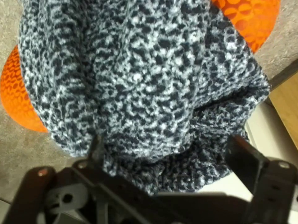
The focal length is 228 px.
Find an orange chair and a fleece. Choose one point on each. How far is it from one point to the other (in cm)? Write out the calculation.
Orange chair: pixel (19, 99), depth ≈ 39.8 cm
Fleece: pixel (137, 78), depth ≈ 23.9 cm
Gap across the image ≈ 19.4 cm
Depth gap = 39.8 − 23.9 = 15.9 cm
Straight-line distance = √(gap across the image² + depth gap²) = √(19.4² + 15.9²) = 25.1 cm
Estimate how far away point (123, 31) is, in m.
0.25
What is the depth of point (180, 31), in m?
0.22
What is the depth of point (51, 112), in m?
0.30
